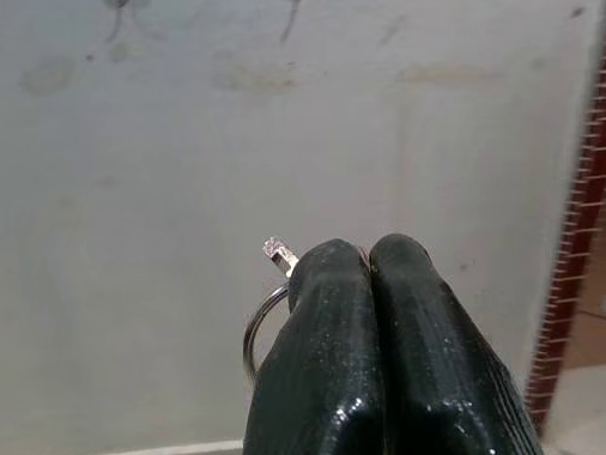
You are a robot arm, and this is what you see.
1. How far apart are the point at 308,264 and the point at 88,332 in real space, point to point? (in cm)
Roughly 88.4 centimetres.
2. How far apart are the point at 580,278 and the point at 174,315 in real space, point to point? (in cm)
Roughly 72.8 centimetres.
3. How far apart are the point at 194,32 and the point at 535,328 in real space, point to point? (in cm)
Roughly 80.0 centimetres.
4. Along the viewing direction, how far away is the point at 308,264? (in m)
Somewhere near 0.085 metres.
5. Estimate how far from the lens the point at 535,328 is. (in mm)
928 millimetres from the camera.
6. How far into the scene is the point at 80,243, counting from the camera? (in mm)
The camera is 809 millimetres from the point at 80,243.
